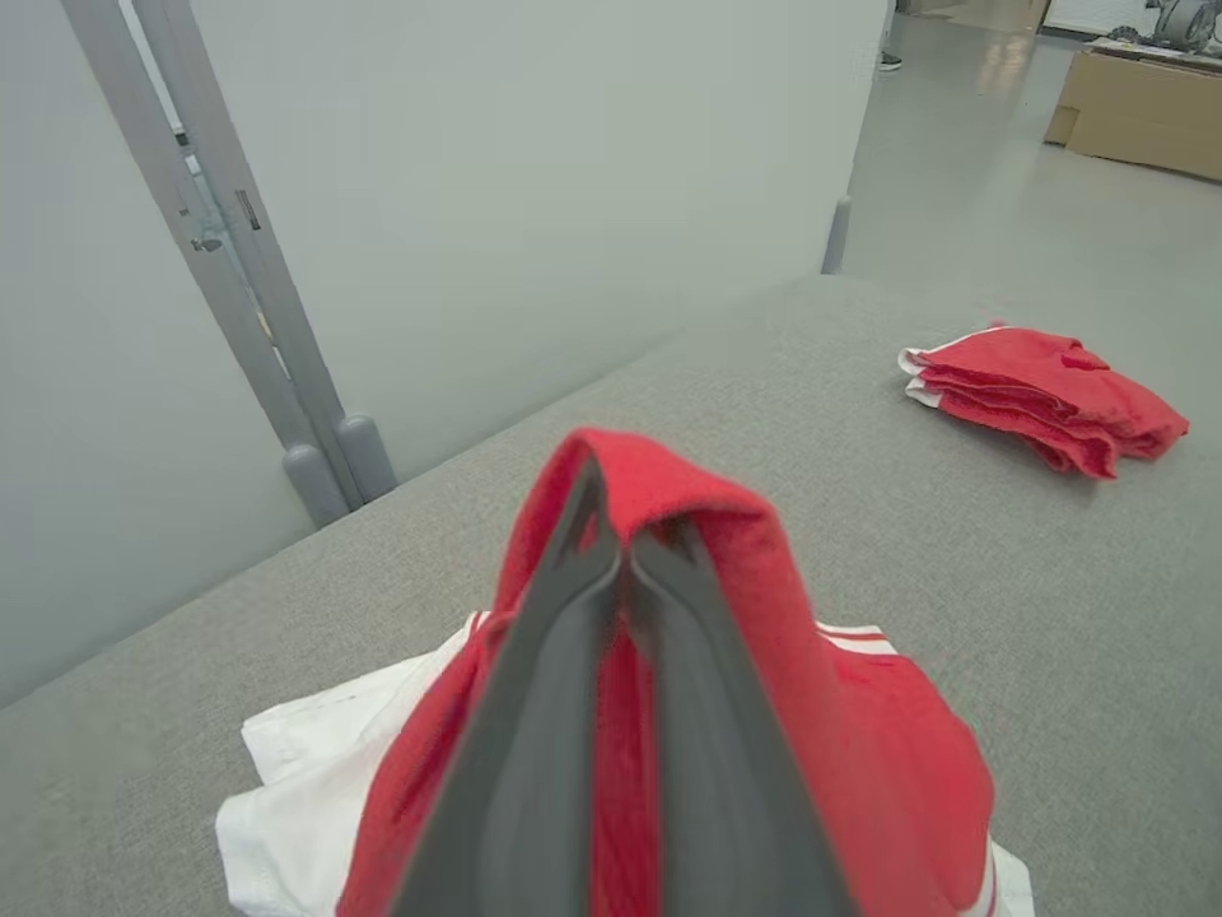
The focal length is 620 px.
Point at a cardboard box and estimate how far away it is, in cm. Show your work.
Pixel: (1171, 107)
Opposite edges: (1159, 169), (1181, 66)
Apparent size = √((1181 − 1159)² + (169 − 66)²) = 105 px
Actual size ≈ 29.1 cm
Depth = focal length × actual size / apparent size = 620 × 29.1 / 105 = 171.8 cm
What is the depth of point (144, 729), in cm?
32.4
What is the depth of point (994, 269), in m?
1.57
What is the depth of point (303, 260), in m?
0.59
